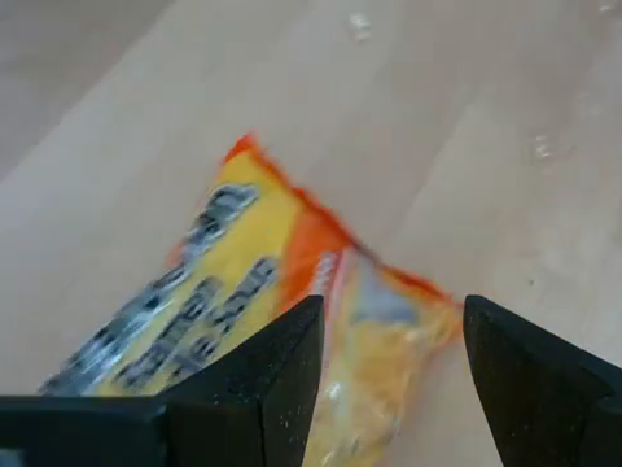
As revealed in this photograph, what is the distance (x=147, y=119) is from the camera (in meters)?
0.183

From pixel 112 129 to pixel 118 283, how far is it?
64mm

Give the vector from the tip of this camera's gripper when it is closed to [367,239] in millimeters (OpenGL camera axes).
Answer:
(4, 18, -75)

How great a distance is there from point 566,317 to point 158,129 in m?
0.202

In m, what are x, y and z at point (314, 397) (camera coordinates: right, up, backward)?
(0.001, -0.036, -0.092)

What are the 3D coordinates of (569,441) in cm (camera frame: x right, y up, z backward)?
(3.9, -3.1, -5.8)

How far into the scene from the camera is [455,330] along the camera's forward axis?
177 millimetres

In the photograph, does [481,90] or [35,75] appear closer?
[35,75]

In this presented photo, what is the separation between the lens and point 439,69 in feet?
0.681

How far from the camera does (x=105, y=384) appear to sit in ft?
0.503

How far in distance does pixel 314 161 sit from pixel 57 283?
11.0 cm

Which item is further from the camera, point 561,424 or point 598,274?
point 598,274

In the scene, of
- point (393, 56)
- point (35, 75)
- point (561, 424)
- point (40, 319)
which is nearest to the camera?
point (561, 424)

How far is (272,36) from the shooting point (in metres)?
0.199

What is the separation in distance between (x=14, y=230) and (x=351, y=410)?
14.4cm

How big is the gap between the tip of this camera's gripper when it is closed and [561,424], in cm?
5.2

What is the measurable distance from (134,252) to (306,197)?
0.234 feet

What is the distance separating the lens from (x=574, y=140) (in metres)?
0.208

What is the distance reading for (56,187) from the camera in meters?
0.172

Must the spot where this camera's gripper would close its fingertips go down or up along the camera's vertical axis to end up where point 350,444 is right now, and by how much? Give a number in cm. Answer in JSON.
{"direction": "down", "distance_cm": 6.1}

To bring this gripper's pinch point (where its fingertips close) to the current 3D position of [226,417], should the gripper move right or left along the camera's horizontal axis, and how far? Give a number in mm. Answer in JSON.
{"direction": "left", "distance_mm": 31}

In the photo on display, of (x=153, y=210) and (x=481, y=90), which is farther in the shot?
(x=481, y=90)

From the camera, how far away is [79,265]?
0.166m

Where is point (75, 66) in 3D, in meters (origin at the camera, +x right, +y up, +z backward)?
(-0.097, 0.069, -0.184)

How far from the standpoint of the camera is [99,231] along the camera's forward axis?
0.558 feet

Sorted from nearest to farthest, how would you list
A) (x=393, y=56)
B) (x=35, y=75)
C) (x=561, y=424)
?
(x=561, y=424)
(x=35, y=75)
(x=393, y=56)

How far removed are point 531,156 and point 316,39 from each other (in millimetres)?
122
